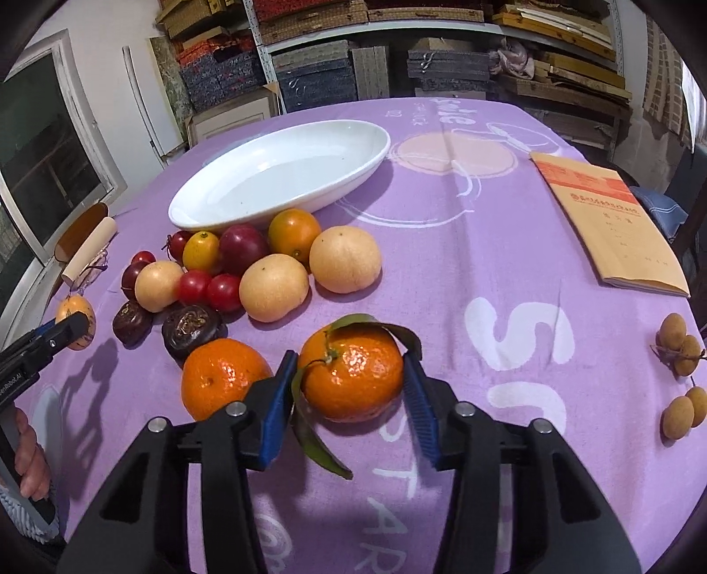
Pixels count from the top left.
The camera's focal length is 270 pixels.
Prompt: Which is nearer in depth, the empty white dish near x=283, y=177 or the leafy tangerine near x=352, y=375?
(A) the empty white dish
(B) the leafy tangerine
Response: (B) the leafy tangerine

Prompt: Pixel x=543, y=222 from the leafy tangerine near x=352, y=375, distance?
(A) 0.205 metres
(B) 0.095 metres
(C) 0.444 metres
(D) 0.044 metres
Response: (A) 0.205 metres

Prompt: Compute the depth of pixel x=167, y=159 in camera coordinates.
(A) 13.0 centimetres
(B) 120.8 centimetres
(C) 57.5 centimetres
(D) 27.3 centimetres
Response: (B) 120.8 centimetres

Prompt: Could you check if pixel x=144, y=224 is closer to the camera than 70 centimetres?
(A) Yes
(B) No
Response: (A) Yes

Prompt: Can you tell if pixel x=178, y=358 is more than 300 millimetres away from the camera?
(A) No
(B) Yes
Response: (A) No

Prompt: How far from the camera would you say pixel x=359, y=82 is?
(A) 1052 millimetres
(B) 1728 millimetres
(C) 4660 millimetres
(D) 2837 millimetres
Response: (A) 1052 millimetres

